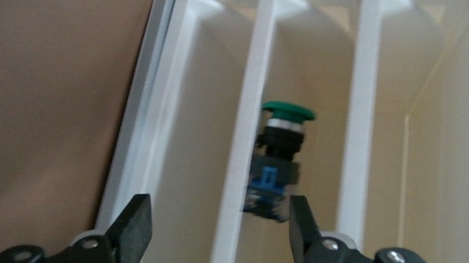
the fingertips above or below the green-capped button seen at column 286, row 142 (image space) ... below
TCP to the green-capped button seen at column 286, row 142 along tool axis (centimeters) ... 6.7
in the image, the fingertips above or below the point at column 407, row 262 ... above
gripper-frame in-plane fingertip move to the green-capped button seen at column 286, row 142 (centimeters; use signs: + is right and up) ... [4.1, 2.3]
